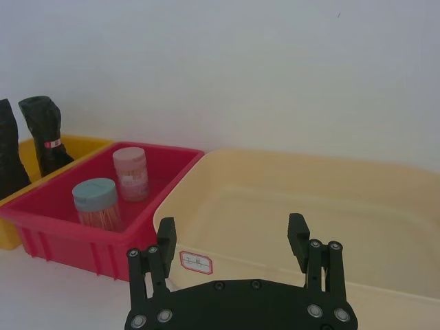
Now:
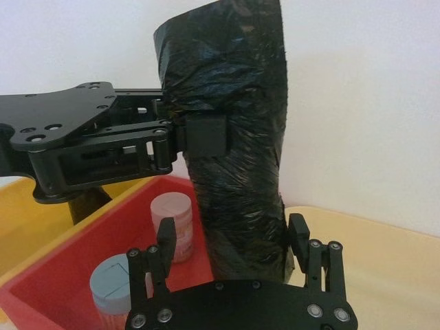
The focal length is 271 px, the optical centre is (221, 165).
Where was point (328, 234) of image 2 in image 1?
[249, 167]
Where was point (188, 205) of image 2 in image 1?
[142, 152]
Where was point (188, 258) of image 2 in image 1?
[145, 198]
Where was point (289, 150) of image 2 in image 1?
[214, 107]
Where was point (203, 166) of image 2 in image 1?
moved
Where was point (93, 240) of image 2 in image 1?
[68, 184]
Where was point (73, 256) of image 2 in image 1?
[53, 193]
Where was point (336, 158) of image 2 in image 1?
[246, 107]
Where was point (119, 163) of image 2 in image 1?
moved
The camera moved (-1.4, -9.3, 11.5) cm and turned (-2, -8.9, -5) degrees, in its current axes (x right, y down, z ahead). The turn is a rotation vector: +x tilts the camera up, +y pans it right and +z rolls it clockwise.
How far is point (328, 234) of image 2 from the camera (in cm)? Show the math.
Same point in image 1: (249, 167)
Lens distortion: small
Without the rotation = (249, 167) rotated by (2, 8.9, 5) degrees = (293, 162)
Disparity in y = 162 - 234 = -72 px
Pixels from centre = 162 - 165 = -3 px
Depth = (focal length × move down - pixels from centre × move ahead) / disparity = (271 × (-9.3) - (-3) × 11.5) / (-72) = (-2520.3 - (-34.5)) / (-72) = -2485.8 / (-72) = 34.5 cm
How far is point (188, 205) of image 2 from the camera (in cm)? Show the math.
Same point in image 1: (142, 152)
Lens distortion: small
Without the rotation = (142, 152) rotated by (2, 8.9, 5) degrees = (188, 138)
Disparity in y = 138 - 205 = -67 px
Pixels from centre = 138 - 165 = -27 px
Depth = (focal length × move down - pixels from centre × move ahead) / disparity = (271 × (-9.3) - (-27) × 11.5) / (-67) = (-2520.3 - (-310.5)) / (-67) = -2209.8 / (-67) = 33.0 cm
